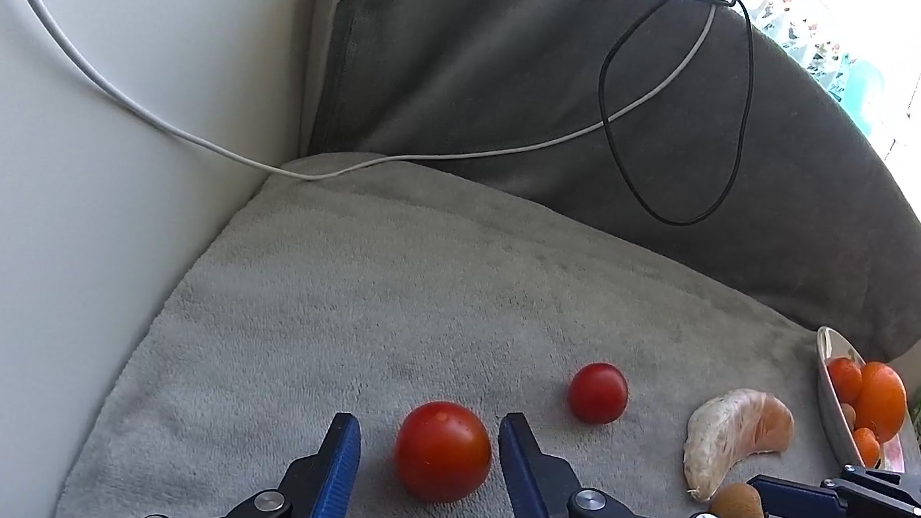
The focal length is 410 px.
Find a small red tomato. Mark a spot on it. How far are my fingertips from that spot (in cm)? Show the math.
Where the fingertips would meet: at (429, 424), depth ≈ 13.1 cm
Small red tomato: at (443, 453), depth ≈ 11.0 cm
Ahead = object depth - fingertip depth = 11.0 - 13.1 = -2.1 cm
Right of the fingertips ≈ 0.4 cm
Down from the fingertips ≈ 0.3 cm
Distance = √(ahead² + right² + down²) = √((-2.1)² + 0.4² + 0.3²) = 2.2 cm
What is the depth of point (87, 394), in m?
0.105
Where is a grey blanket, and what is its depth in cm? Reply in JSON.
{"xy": [479, 15], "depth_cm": 18.7}
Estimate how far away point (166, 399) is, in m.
0.120
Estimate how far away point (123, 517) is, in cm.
8.8
